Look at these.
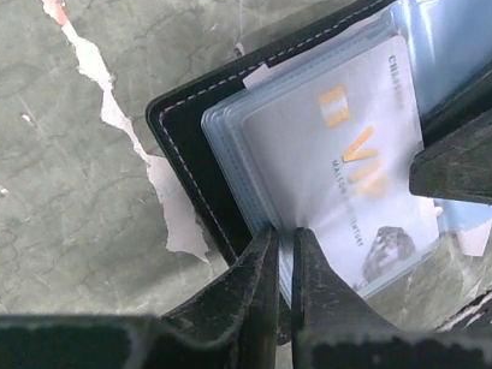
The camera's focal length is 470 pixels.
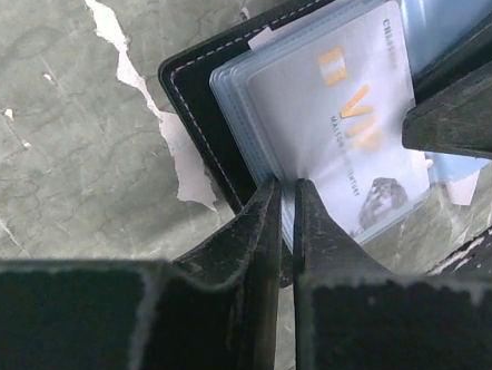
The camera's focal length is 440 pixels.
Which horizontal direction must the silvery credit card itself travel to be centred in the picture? left
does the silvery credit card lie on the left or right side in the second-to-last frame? right
